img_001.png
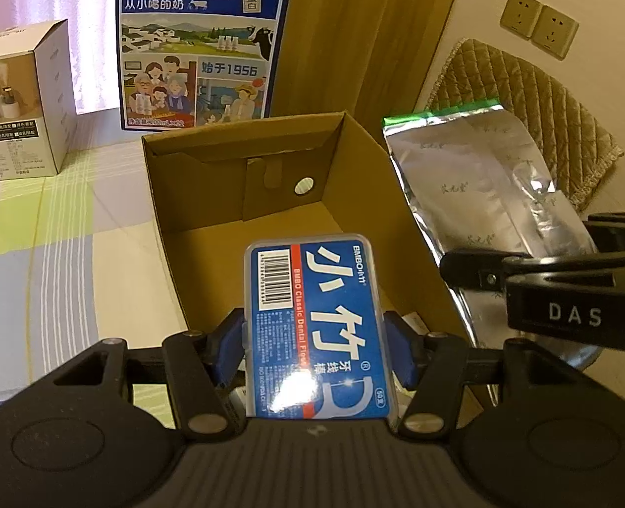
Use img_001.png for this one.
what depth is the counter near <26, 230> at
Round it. 0.34m
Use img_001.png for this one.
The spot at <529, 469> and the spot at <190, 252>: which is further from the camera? the spot at <190, 252>
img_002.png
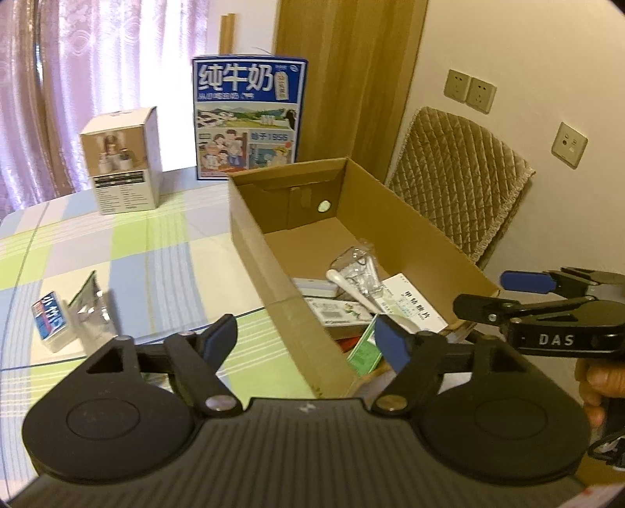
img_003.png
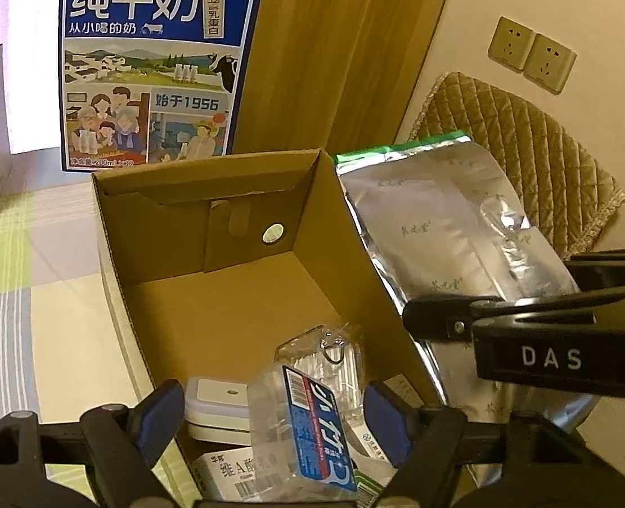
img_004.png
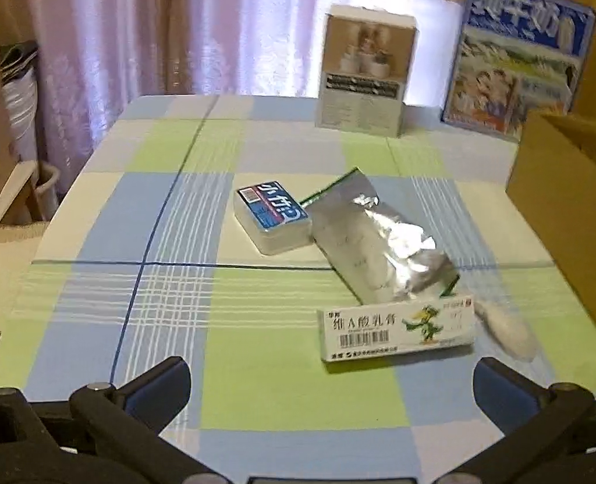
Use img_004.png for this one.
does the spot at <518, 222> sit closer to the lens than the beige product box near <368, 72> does yes
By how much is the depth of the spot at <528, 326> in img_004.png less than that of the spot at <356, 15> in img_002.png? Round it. 0.22m
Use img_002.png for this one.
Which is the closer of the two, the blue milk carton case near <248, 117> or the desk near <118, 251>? the desk
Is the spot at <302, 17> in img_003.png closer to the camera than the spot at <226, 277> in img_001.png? no
